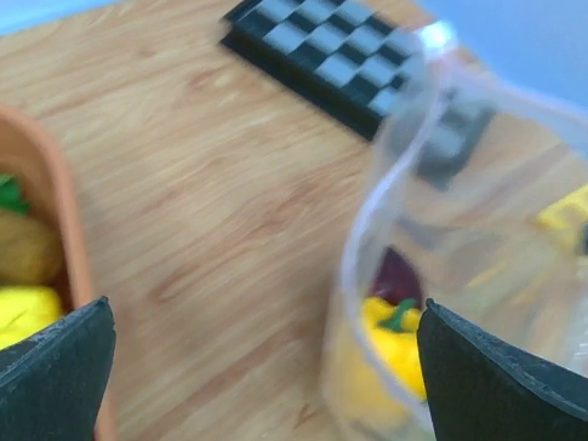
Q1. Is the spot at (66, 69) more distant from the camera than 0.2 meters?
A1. yes

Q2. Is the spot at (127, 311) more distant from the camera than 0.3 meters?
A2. yes

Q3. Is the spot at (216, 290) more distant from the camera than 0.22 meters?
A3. yes

